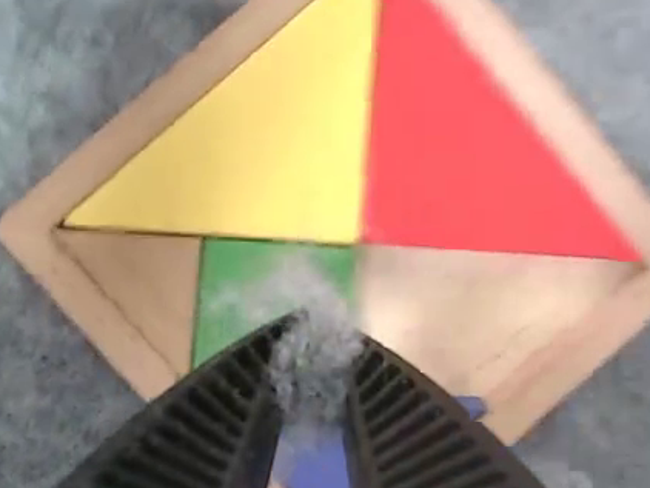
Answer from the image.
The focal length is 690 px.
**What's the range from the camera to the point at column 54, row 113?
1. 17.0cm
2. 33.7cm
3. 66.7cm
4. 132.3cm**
1.

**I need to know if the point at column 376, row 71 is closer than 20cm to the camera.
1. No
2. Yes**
2.

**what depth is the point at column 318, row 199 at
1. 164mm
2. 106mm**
1.

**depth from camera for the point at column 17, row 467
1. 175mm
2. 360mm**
1.

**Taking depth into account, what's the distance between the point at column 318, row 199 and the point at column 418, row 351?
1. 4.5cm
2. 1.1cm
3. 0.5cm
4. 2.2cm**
1.

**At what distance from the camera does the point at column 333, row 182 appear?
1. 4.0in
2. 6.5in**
2.

